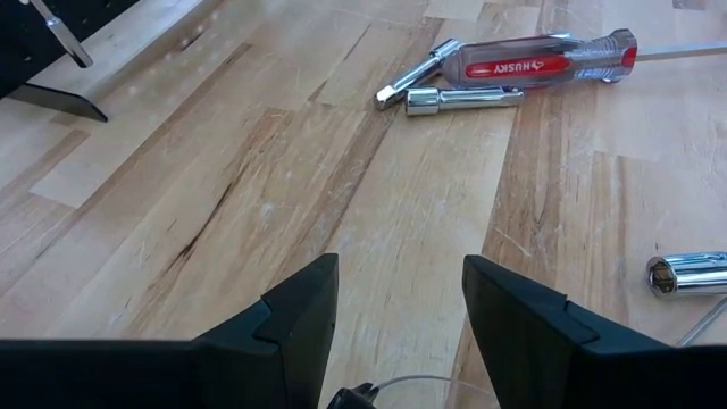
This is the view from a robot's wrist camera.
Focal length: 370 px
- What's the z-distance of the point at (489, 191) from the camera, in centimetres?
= 19
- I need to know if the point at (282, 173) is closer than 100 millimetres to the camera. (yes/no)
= No.
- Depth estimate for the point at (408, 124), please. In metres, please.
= 0.22
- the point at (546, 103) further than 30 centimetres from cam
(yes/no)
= No.
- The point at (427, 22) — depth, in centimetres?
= 29
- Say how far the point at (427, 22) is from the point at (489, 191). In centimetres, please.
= 17
